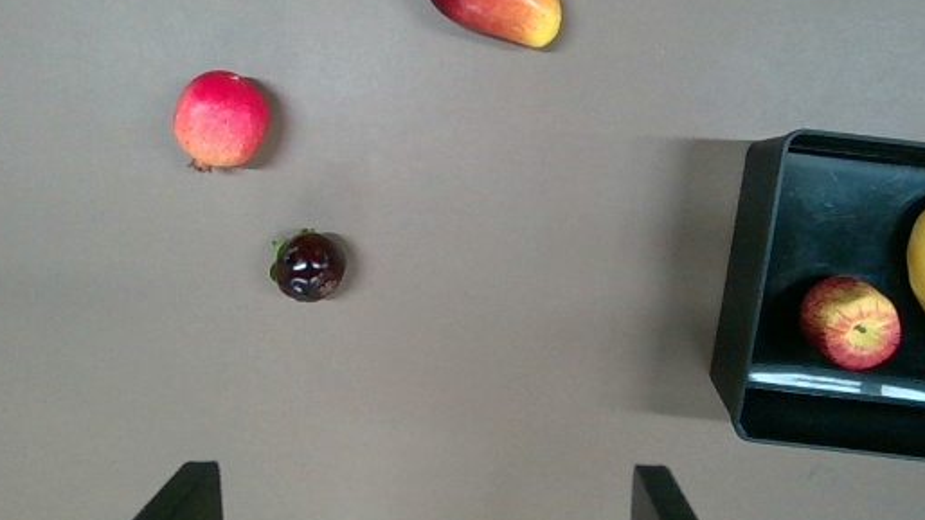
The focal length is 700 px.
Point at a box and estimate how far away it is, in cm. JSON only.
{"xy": [830, 204], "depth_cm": 61.0}
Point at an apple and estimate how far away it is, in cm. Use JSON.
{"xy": [850, 321], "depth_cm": 55.6}
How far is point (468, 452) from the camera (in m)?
0.66
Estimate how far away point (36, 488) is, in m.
0.69
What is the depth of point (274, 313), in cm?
64.8
